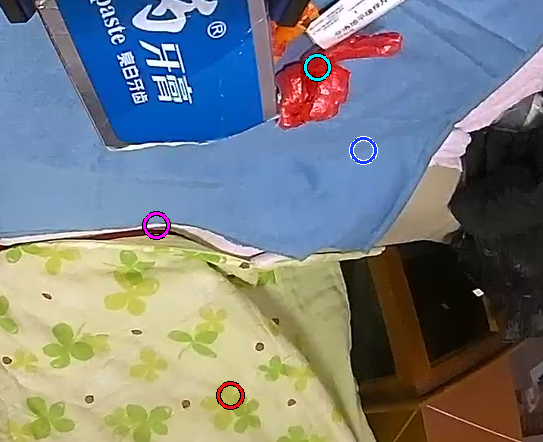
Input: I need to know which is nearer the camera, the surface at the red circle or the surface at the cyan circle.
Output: surface at the cyan circle
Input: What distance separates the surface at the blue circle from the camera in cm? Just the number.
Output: 64.5
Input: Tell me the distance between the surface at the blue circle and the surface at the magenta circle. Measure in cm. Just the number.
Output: 32.8
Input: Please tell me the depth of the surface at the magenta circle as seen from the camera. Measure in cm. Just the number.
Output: 70.1
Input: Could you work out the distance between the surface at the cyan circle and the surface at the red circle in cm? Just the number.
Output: 77.6
